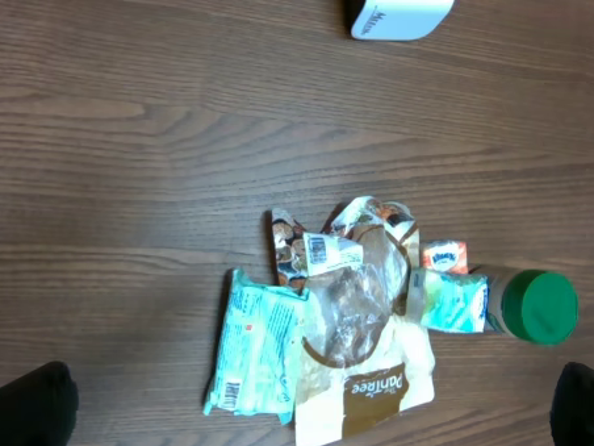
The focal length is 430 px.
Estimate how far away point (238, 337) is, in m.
0.36
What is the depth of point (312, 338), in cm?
38.2
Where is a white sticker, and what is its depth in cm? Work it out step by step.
Position in the image: (334, 251)
Edges: (307, 254), (362, 248)
Span in pixels = sqrt((362 - 307)^2 + (254 - 248)^2) = 55 px
Actual span ≈ 4.8 cm
Depth = focal length * actual span / span in pixels = 430 * 4.8 / 55 = 37.5 cm
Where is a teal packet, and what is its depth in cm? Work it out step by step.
Position in the image: (252, 390)
Edges: (247, 414), (273, 288)
Span in pixels = sqrt((273 - 247)^2 + (414 - 288)^2) = 129 px
Actual span ≈ 11.3 cm
Depth = focal length * actual span / span in pixels = 430 * 11.3 / 129 = 37.7 cm
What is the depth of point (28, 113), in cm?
33.7
